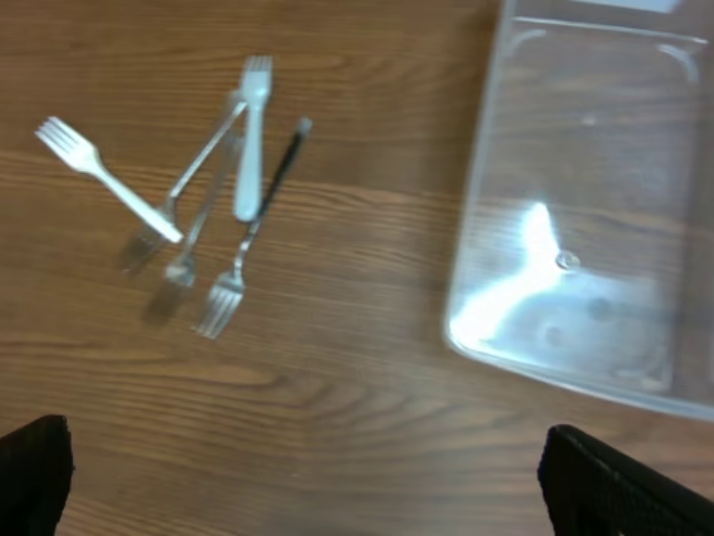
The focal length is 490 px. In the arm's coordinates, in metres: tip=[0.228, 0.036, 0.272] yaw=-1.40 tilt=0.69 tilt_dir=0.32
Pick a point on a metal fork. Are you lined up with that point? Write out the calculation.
Metal fork: at (226, 292)
Where the gripper would land if lowered vertically: (352, 396)
Offset right in the image ≈ -0.102 m
Offset up in the image ≈ 0.081 m
Image right, in the arm's axes = (cos(yaw), sin(yaw)) = (cos(-1.40), sin(-1.40)) = (0.170, -0.985)
Image up, in the arm's axes = (-sin(yaw), cos(yaw)) = (0.985, 0.170)
Move = offset right * image right + offset up * image up = -0.102 * (0.170, -0.985) + 0.081 * (0.985, 0.170) = (0.062, 0.114) m
Target = tip + move = (0.228, 0.036) + (0.062, 0.114) = (0.290, 0.150) m
Length of the move = sqrt(0.062^2 + 0.114^2) = 0.130 m
Lined up (within 0.02 m)? 0.130 >= 0.02, so no
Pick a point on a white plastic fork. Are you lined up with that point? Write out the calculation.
White plastic fork: at (67, 143)
Where the gripper would land if lowered vertically: (352, 396)
Offset right in the image ≈ -0.262 m
Offset up in the image ≈ 0.224 m
Image right, in the arm's axes = (cos(yaw), sin(yaw)) = (cos(-1.40), sin(-1.40)) = (0.170, -0.985)
Image up, in the arm's axes = (-sin(yaw), cos(yaw)) = (0.985, 0.170)
Move = offset right * image right + offset up * image up = -0.262 * (0.170, -0.985) + 0.224 * (0.985, 0.170) = (0.176, 0.296) m
Target = tip + move = (0.228, 0.036) + (0.176, 0.296) = (0.404, 0.332) m
Length of the move = sqrt(0.176^2 + 0.296^2) = 0.344 m
Lined up (within 0.02 m)? 0.344 >= 0.02, so no
